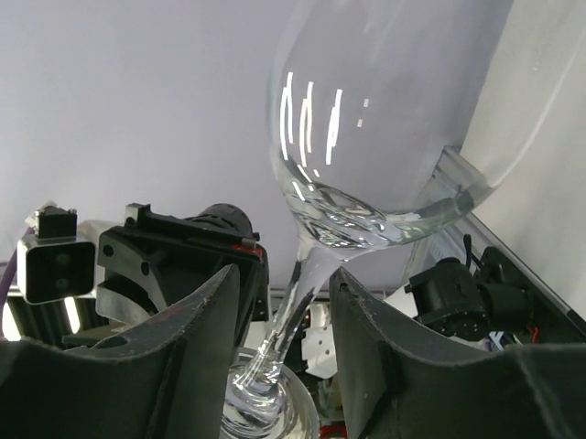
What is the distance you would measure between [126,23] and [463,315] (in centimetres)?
61.8

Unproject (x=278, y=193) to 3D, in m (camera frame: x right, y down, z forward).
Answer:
(-0.027, -0.056, 0.693)

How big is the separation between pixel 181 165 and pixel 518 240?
55.2cm

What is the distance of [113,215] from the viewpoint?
687 millimetres

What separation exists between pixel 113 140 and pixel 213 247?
497 mm

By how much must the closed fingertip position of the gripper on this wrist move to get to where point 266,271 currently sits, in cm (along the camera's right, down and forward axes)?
(-1.4, 1.4, 10.1)

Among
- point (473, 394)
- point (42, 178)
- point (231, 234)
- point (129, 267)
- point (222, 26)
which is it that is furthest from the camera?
point (42, 178)

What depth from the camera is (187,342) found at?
0.074 metres

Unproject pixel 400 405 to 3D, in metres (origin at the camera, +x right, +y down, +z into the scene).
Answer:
(0.017, 0.029, 0.057)

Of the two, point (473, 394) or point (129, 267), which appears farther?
point (129, 267)

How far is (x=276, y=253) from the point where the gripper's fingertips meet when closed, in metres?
0.609

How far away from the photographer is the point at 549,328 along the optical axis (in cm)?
42.1

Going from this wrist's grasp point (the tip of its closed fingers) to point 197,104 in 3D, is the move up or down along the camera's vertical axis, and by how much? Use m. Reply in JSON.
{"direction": "up", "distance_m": 0.219}

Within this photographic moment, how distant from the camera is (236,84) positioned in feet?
1.948

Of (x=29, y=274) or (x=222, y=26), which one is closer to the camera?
(x=29, y=274)

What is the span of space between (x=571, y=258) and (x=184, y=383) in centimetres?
48.0

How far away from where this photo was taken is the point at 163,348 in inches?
2.58

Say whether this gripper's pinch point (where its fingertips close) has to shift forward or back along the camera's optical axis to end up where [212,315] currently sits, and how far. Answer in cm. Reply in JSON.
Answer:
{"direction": "back", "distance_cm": 5.3}

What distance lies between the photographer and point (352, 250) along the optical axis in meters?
0.119

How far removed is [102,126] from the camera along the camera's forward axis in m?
0.606

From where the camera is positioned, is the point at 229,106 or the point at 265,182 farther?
the point at 265,182

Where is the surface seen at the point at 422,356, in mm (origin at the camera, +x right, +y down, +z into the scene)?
(22, 23, 61)

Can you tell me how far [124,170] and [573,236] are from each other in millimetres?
680

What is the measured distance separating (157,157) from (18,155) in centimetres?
23.7

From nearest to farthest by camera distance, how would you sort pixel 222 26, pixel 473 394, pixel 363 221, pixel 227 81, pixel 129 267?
pixel 473 394, pixel 363 221, pixel 129 267, pixel 222 26, pixel 227 81

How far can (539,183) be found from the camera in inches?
17.98

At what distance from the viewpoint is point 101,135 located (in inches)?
24.17
